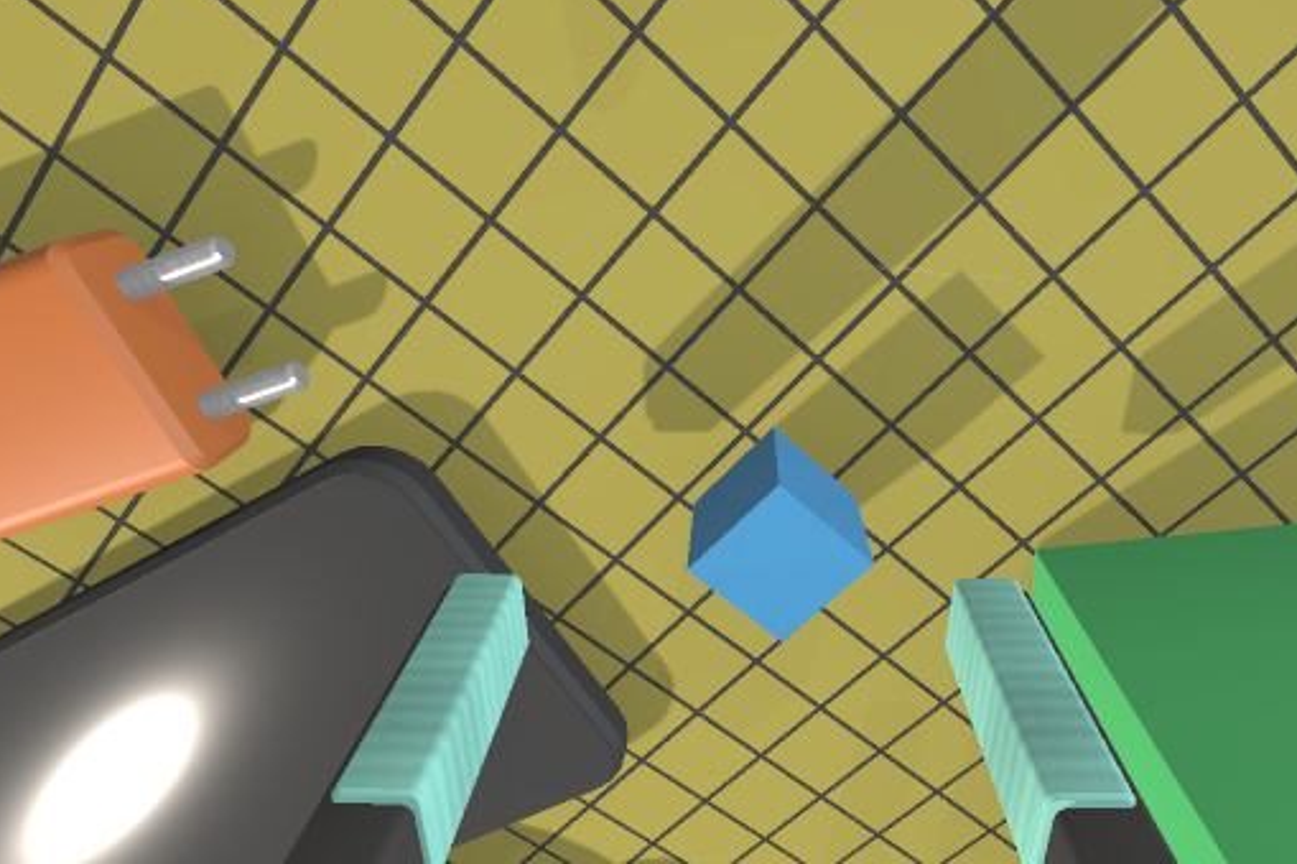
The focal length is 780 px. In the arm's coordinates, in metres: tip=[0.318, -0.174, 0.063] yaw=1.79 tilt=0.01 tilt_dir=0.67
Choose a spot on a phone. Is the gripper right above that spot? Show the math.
Phone: pixel (243, 686)
Where the gripper would land: (737, 607)
Error right in the image ≈ -0.085 m
Error up in the image ≈ -0.025 m
Image right, in the arm's axes = (cos(yaw), sin(yaw)) = (cos(1.79), sin(1.79)) = (-0.217, 0.976)
Image up, in the arm's axes = (-sin(yaw), cos(yaw)) = (-0.976, -0.217)
Move = error right × image right + error up × image up = -0.085 × (-0.217, 0.976) + (-0.025) × (-0.976, -0.217) = (0.043, -0.078) m
Goal = tip + move = (0.318, -0.174) + (0.043, -0.078) = (0.361, -0.252) m
Distance to move = √(0.043² + (-0.078)²) = 0.089 m
Lined up (within 0.02 m)? 0.089 ≥ 0.02, so no
